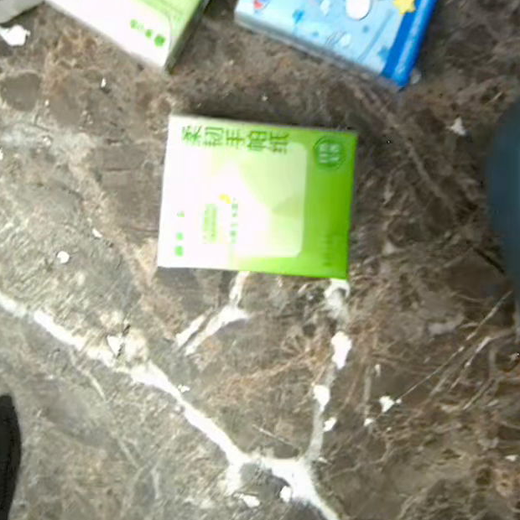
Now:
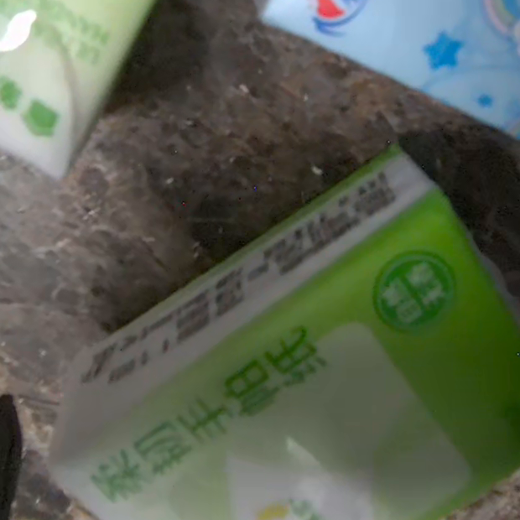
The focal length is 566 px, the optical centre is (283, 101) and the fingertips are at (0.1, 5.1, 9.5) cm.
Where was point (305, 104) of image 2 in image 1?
[257, 68]
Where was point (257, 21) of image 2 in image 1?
[235, 25]
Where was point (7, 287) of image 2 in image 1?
[121, 162]
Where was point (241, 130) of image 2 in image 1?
[231, 80]
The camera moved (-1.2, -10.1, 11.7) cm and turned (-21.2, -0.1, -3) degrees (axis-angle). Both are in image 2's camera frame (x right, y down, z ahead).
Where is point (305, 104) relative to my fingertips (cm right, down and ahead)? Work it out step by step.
Same point in image 1: (257, 68)
Lens distortion: small
Corrected for the turn = (257, 68) rotated by (21.2, 0.1, 3) degrees = (263, -159)
Parallax in y = -159 - 104 = -263 px
Pixels from centre = -159 - 101 = -260 px
Depth = (focal length * move down - pixels from centre * move ahead) / parallax = (566 * (-10.1) - (-260) * 11.7) / (-263) = (-5716.6 - (-3042)) / (-263) = -2674.6 / (-263) = 10.2 cm
Right of the camera = (x - centre x) * depth / focal length = (305 - 283) * 10.2 / 566 = 0.4 cm
Down from the camera = (y - centre y) * depth / focal length = (104 - 101) * 10.2 / 566 = 0.1 cm
From the fingertips = (right, down, depth) - fingertips = (0.4, 0.1, 10.2) - (0.1, 5.1, 9.5) = (0.3, -5.0, 0.7) cm
Between the fingers? no
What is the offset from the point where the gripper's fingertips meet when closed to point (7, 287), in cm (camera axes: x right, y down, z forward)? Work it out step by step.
Same point in image 1: (121, 162)
Lens distortion: small
Corrected for the turn = (121, 162) rotated by (21.2, 0.1, 3) degrees = (119, -60)
Parallax in y = -60 - 287 = -347 px
Pixels from centre = -60 - 101 = -161 px
Depth = (focal length * move down - pixels from centre * move ahead) / parallax = (566 * (-10.1) - (-161) * 11.7) / (-347) = (-5716.6 - (-1883.7)) / (-347) = -3832.9 / (-347) = 11.0 cm
Right of the camera: about -5.4 cm
Down from the camera: about 3.4 cm
From the fingertips = (right, down, depth) - fingertips = (-5.4, 3.4, 11.0) - (0.1, 5.1, 9.5) = (-5.5, -1.7, 1.5) cm
Between the fingers? no
